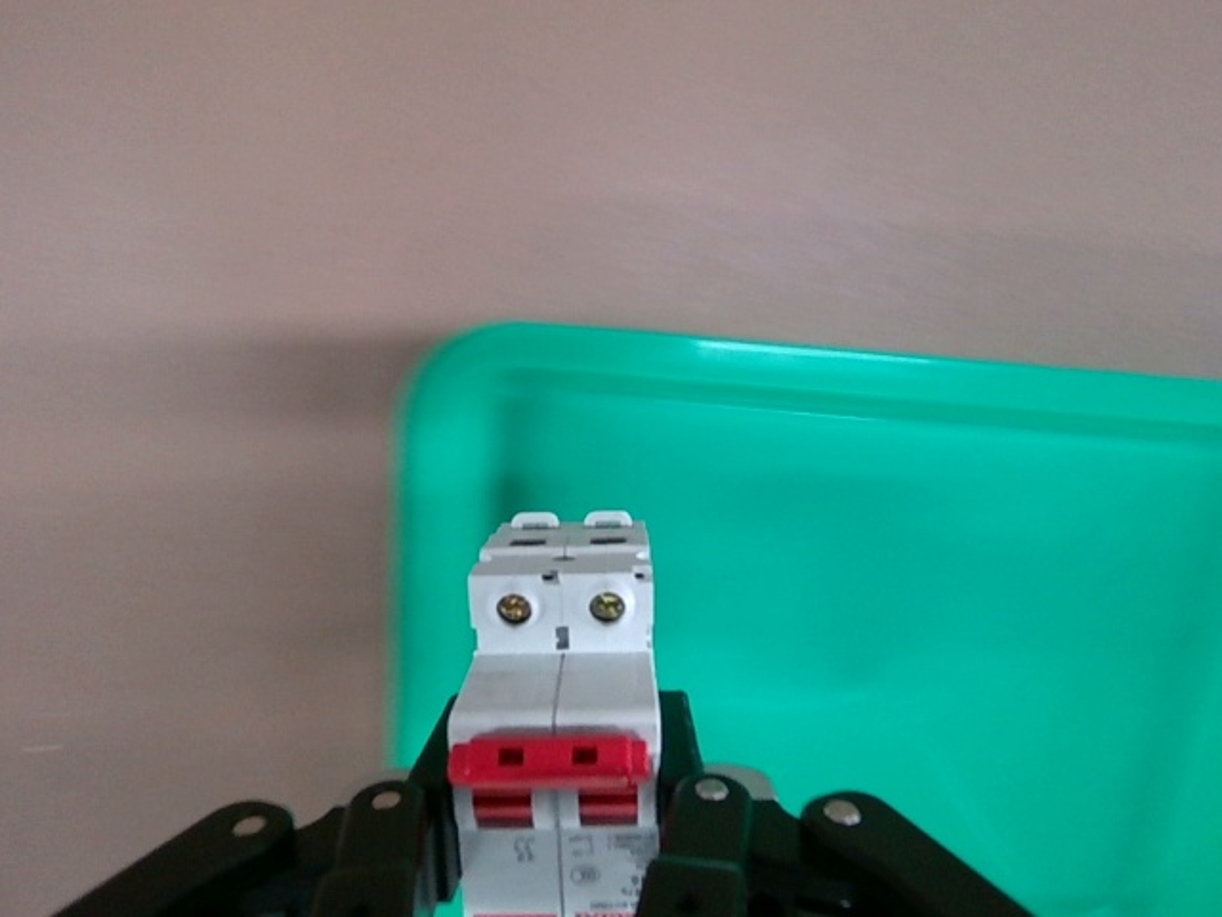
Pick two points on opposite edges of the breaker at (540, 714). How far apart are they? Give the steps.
Actual span ≈ 3.7 cm
Opposite edges: (449, 714), (659, 714)
Span in pixels = 659 - 449 = 210 px
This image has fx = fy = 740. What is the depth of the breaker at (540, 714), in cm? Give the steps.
Distance = focal length * actual span / span in pixels = 740 * 3.7 / 210 = 13.0 cm
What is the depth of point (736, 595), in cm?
27.7
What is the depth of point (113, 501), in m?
0.268
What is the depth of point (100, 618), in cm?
27.8
